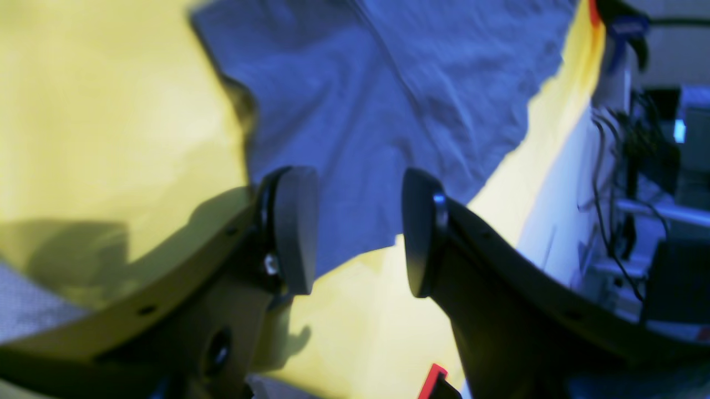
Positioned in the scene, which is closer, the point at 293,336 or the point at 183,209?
the point at 183,209

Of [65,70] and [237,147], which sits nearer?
[65,70]

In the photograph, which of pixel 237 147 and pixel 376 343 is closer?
pixel 237 147

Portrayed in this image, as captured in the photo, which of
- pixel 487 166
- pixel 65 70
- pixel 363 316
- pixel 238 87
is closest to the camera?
pixel 65 70

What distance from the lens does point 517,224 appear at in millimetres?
441

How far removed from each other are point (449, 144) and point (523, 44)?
5.66 inches

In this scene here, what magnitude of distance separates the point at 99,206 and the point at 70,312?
3.9 centimetres

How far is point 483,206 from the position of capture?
1.126ft

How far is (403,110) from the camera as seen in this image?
0.688ft

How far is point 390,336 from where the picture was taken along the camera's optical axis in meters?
0.25

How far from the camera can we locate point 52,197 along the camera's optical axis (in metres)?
0.10

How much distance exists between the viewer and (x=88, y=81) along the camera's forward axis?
101 millimetres

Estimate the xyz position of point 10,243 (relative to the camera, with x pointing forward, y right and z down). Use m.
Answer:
(0.094, -0.109, 0.014)

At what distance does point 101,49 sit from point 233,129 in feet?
0.17

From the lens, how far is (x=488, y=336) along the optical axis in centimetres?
6.9

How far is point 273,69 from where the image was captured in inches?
5.59

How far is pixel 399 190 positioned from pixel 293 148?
0.10 m

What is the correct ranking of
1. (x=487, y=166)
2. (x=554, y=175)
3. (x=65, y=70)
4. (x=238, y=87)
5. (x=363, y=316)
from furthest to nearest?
(x=554, y=175) → (x=487, y=166) → (x=363, y=316) → (x=238, y=87) → (x=65, y=70)

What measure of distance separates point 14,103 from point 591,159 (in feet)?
3.15

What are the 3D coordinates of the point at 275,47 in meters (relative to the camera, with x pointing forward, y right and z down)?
(0.142, -0.037, -0.071)

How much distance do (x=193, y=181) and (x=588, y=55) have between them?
653mm

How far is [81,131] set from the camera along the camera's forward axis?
10.2 cm

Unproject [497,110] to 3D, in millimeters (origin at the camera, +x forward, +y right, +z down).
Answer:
(296, 139, -88)
